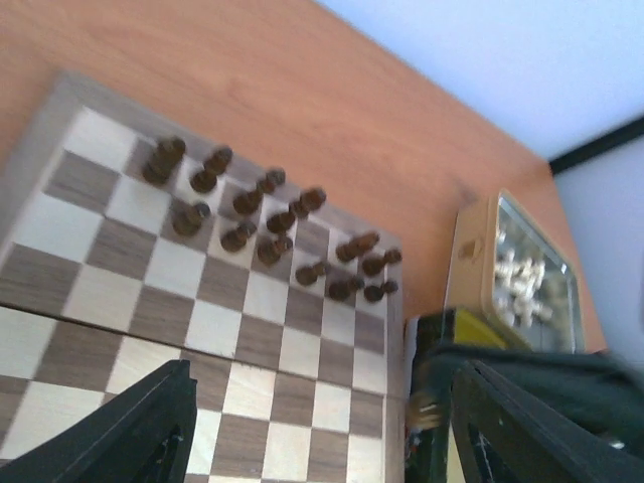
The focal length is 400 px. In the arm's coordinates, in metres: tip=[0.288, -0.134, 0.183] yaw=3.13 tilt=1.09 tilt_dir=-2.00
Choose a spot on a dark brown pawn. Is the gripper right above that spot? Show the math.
Dark brown pawn: pixel (235, 238)
Where the gripper would land: (151, 423)
Gap right in the picture ≈ 0.026 m
Gap up in the picture ≈ 0.106 m
Picture right, in the arm's axes = (cos(yaw), sin(yaw)) = (cos(3.13), sin(3.13)) = (-1.000, 0.012)
Picture up, in the arm's axes = (-sin(yaw), cos(yaw)) = (-0.012, -1.000)
Move = gap right × picture right + gap up × picture up = 0.026 × (-1.000, 0.012) + 0.106 × (-0.012, -1.000) = (-0.027, -0.106) m
Target = tip + move = (0.288, -0.134) + (-0.027, -0.106) = (0.261, -0.240) m
Distance to move = √((-0.027)² + (-0.106)²) = 0.109 m
Lined up (within 0.02 m)? 0.109 ≥ 0.02, so no
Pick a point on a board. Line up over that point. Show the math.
Board: pixel (303, 366)
Where the gripper would land: (151, 423)
Gap right in the picture ≈ 0.091 m
Gap up in the picture ≈ 0.039 m
Picture right, in the arm's axes = (cos(yaw), sin(yaw)) = (cos(3.13), sin(3.13)) = (-1.000, 0.012)
Picture up, in the arm's axes = (-sin(yaw), cos(yaw)) = (-0.012, -1.000)
Move = gap right × picture right + gap up × picture up = 0.091 × (-1.000, 0.012) + 0.039 × (-0.012, -1.000) = (-0.091, -0.038) m
Target = tip + move = (0.288, -0.134) + (-0.091, -0.038) = (0.197, -0.172) m
Distance to move = √((-0.091)² + (-0.038)²) = 0.099 m
Lined up to begin with (within 0.02 m)? 0.099 ≥ 0.02, so no
